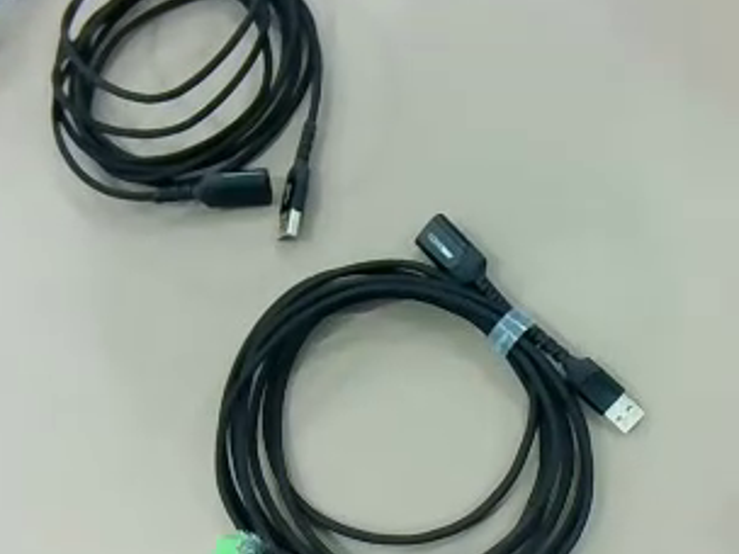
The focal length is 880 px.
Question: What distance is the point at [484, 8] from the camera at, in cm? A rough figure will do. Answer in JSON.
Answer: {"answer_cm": 42}

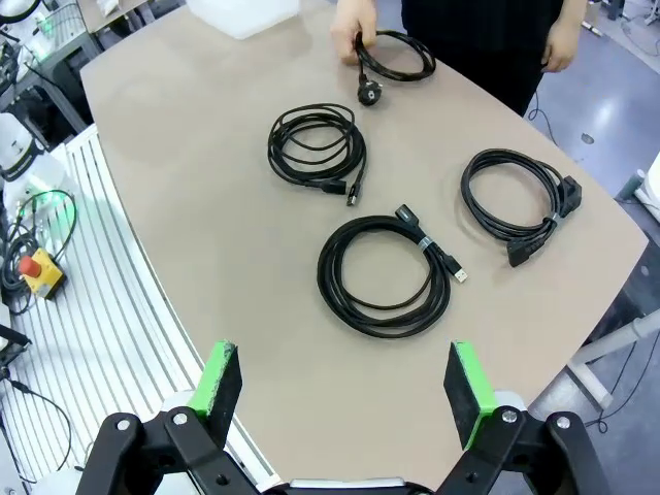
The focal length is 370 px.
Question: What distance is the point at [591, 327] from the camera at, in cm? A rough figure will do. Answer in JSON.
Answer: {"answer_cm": 39}

